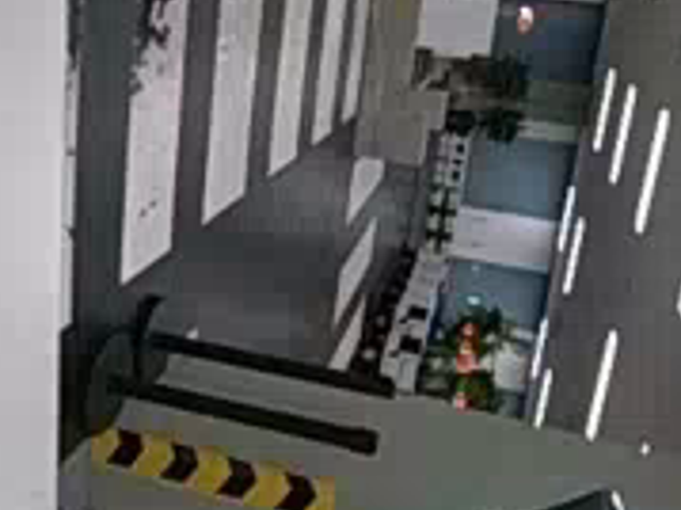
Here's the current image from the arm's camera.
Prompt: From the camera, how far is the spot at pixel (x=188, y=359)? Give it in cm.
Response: 322 cm

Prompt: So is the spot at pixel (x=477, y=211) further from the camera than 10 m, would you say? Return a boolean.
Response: True

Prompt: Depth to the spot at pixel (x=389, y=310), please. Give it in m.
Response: 10.66 m

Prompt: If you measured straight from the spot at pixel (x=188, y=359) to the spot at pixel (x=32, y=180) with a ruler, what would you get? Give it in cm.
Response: 271 cm

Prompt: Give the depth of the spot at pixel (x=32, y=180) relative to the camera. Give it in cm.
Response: 58 cm

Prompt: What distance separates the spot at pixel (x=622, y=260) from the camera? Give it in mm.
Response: 9175 mm

